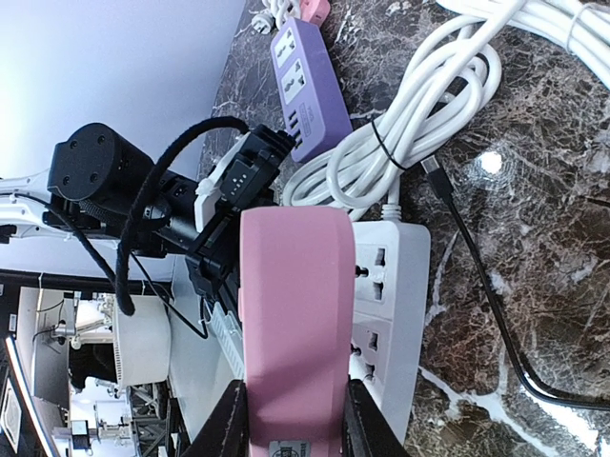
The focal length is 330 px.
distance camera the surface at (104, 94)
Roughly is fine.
567 mm
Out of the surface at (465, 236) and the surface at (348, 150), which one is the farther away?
the surface at (348, 150)
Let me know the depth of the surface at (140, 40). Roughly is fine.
555 mm
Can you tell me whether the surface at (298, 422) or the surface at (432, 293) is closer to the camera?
the surface at (298, 422)
